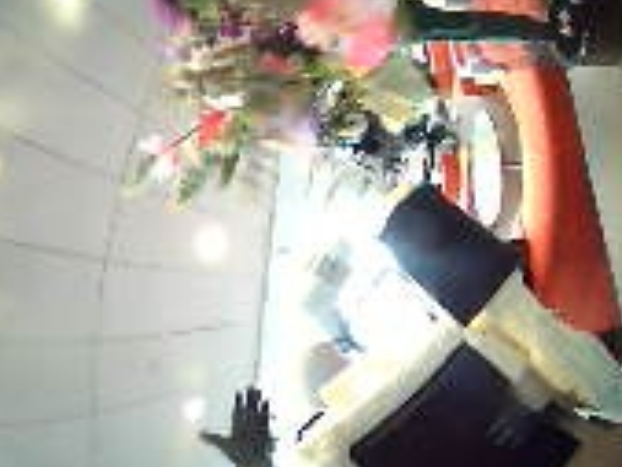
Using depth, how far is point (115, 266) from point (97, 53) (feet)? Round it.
5
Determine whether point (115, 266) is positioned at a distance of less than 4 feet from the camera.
No
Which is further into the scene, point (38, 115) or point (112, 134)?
point (112, 134)
